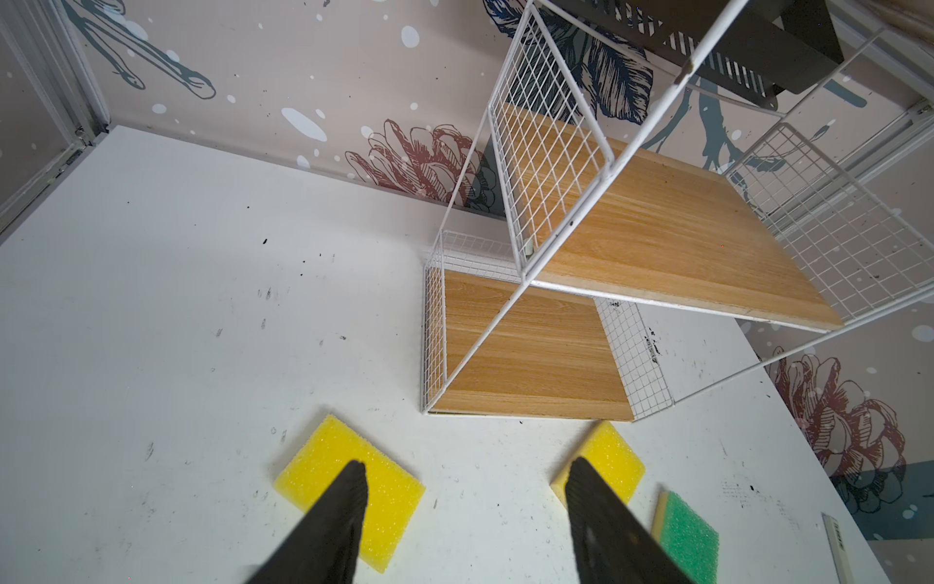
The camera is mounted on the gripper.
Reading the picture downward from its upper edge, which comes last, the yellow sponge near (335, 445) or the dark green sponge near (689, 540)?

The dark green sponge

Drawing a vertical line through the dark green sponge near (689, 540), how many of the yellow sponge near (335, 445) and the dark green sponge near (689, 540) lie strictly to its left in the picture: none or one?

One

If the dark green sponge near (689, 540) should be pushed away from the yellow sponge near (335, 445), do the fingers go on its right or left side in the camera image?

Left

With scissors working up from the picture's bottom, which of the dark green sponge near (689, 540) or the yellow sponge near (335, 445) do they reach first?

The dark green sponge

